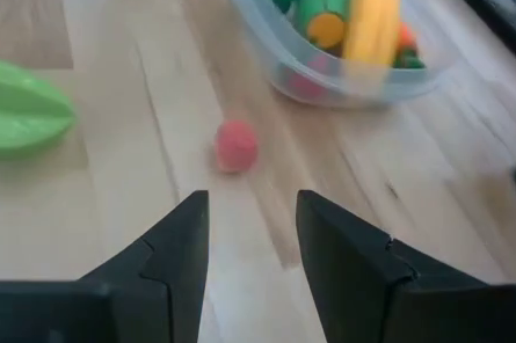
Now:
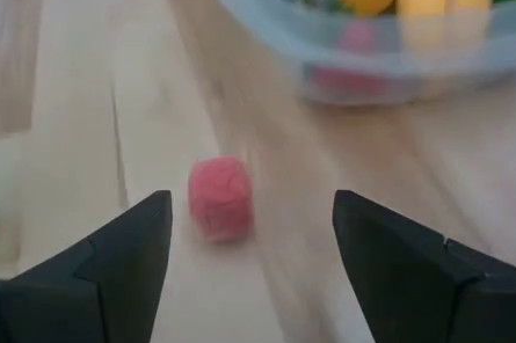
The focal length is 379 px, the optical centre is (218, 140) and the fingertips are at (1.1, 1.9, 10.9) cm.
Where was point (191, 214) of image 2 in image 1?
[221, 153]
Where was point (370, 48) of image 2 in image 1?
[323, 69]
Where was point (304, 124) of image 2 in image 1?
[273, 105]
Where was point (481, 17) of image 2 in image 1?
[386, 71]
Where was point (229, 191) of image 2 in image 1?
[250, 141]
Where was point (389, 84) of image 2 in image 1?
[326, 93]
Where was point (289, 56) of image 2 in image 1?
[274, 56]
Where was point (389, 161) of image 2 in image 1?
[321, 141]
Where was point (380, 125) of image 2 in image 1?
[315, 117]
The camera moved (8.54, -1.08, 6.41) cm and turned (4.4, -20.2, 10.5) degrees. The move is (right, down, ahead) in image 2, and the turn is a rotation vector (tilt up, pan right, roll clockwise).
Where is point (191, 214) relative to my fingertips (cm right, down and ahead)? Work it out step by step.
Same point in image 1: (221, 153)
Lens distortion: small
With the camera's turn undone = (221, 153) rotated by (-4.4, 20.2, -10.5) degrees = (366, 171)
Shift in x = 366 - 191 = 175 px
Pixels from centre = 366 - 218 = 148 px
Depth = (focal length * move right - pixels from centre * move ahead) / shift = (379 * 8.54 - 148 * 6.41) / 175 = (3236.66 - 948.68) / 175 = 2287.98 / 175 = 13.1 cm
Right of the camera = (x - centre x) * depth / focal length = (191 - 218) * 13.1 / 379 = -0.9 cm
Down from the camera = (y - centre y) * depth / focal length = (214 - 140) * 13.1 / 379 = 2.6 cm
Offset = (right, down, depth) - fingertips = (-0.9, 2.6, 13.1) - (1.1, 1.9, 10.9) = (-2.0, 0.7, 2.2) cm
Between the fingers? no
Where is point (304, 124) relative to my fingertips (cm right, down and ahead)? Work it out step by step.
Same point in image 1: (273, 105)
Lens distortion: small
With the camera's turn undone = (273, 105) rotated by (-4.4, 20.2, -10.5) degrees = (416, 108)
Shift in x = 416 - 304 = 112 px
Pixels from centre = 416 - 218 = 198 px
Depth = (focal length * move right - pixels from centre * move ahead) / shift = (379 * 8.54 - 198 * 6.41) / 112 = (3236.66 - 1269.18) / 112 = 1967.48 / 112 = 17.6 cm
Right of the camera = (x - centre x) * depth / focal length = (304 - 218) * 17.6 / 379 = 4.0 cm
Down from the camera = (y - centre y) * depth / focal length = (124 - 140) * 17.6 / 379 = -0.7 cm
Offset = (right, down, depth) - fingertips = (4.0, -0.7, 17.6) - (1.1, 1.9, 10.9) = (2.9, -2.6, 6.7) cm
Between the fingers? no
